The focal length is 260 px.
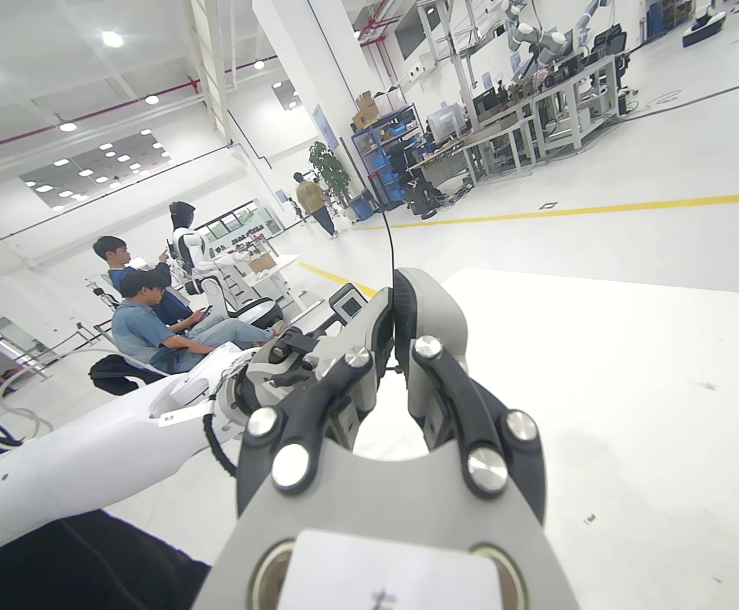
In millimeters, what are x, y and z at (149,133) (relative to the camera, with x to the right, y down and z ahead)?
(-4938, -3107, 5257)

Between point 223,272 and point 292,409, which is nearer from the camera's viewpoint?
point 292,409

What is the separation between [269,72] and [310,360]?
26.083ft

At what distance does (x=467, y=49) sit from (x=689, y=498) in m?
5.122

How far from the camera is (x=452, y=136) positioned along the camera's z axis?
4.070m

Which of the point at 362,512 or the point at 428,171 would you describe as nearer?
the point at 362,512

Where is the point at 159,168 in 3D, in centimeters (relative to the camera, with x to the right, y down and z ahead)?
(-486.6, -244.0, 540.2)

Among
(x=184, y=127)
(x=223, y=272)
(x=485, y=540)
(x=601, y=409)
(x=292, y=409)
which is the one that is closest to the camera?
(x=485, y=540)

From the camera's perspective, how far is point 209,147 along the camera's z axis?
583.7 cm

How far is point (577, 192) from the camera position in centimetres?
236.1

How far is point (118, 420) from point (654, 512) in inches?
19.65

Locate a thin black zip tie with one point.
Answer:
[392,257]

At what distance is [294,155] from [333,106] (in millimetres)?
2048

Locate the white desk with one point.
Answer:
(605, 359)

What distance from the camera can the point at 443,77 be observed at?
5019mm

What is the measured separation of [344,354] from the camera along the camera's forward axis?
86mm

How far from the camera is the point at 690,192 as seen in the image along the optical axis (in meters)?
1.652

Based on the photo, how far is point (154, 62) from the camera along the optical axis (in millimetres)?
4665

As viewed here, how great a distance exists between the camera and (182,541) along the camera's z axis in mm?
1217
